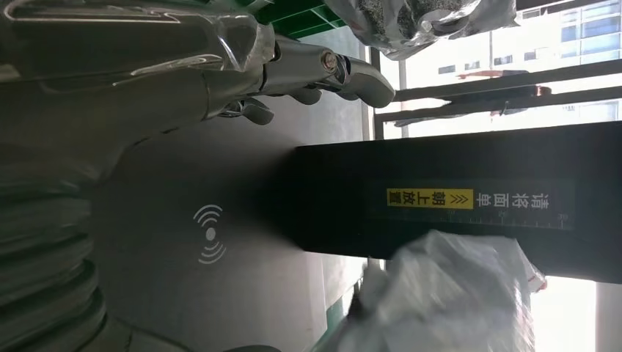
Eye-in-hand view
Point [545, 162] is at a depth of 29 cm.
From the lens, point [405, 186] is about 36 cm away.
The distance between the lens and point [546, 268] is 30 cm.
